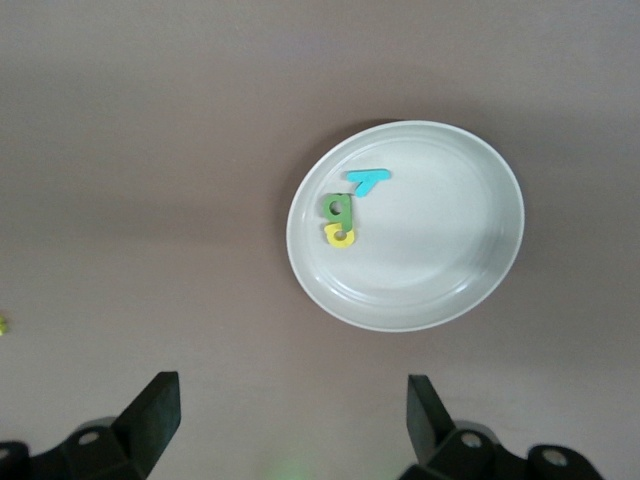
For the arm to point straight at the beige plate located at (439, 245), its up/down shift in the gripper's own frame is 0.034 m up.
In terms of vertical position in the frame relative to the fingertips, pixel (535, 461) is further down.
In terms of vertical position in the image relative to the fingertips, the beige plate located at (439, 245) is further up.
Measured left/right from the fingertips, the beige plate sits 0.119 m to the right.
